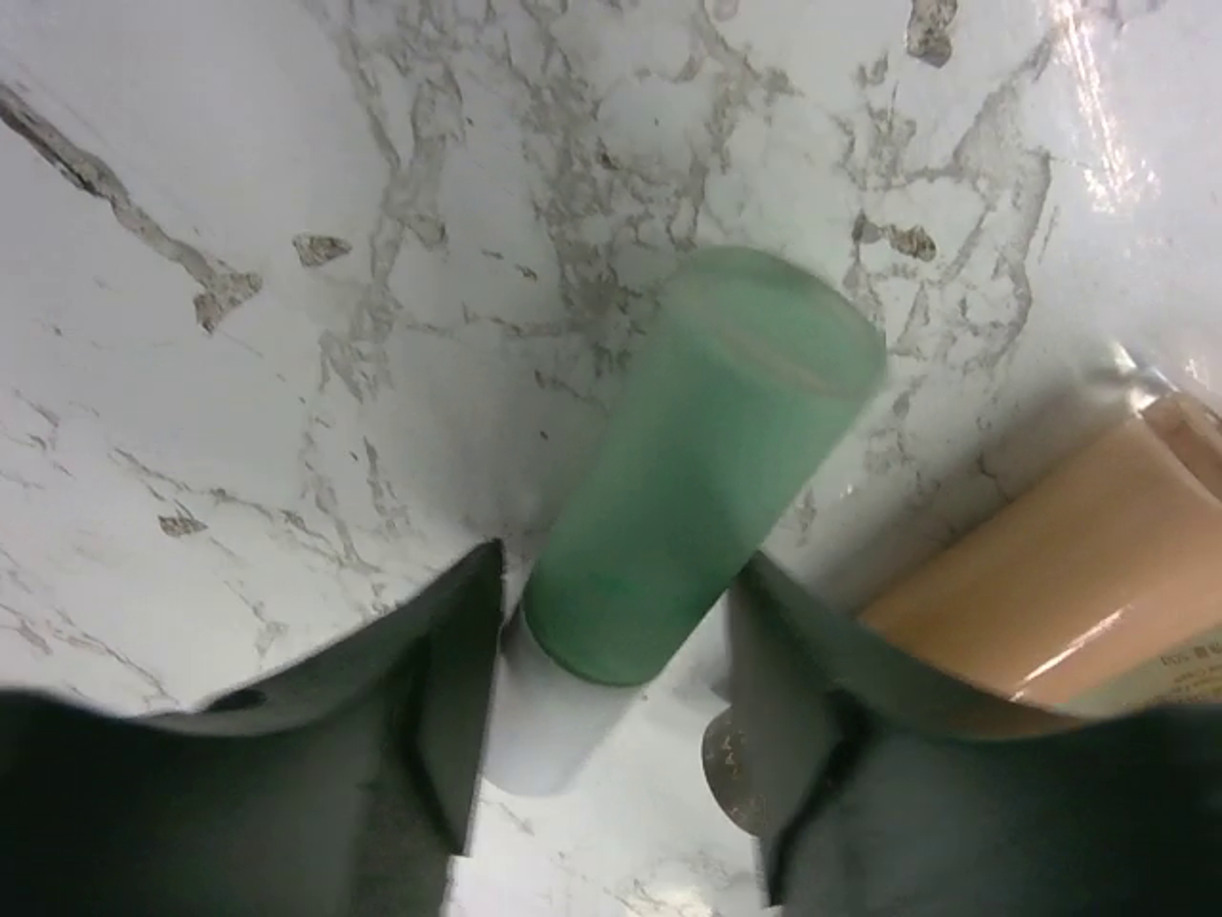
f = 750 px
The mint-green tube — depth? [centimetres] A rough figure will do. Say it as you would aloud.

eleven centimetres

The bench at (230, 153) — depth? [centimetres] A rough figure will do. Say it as you would aloud.

eleven centimetres

What does the mint-green tube measure lengthwise? [centimetres] A rough figure will do. Say it as you would aloud.

eight centimetres

Not the length, the width: how wide is the mint-green tube? [centimetres] A rough figure will do. Say it as you would aloud.

three centimetres

Estimate the real-world distance between the bench and the mint-green tube at (697, 459). [centimetres] A rough figure will do. Say it as you would aloud.

eight centimetres

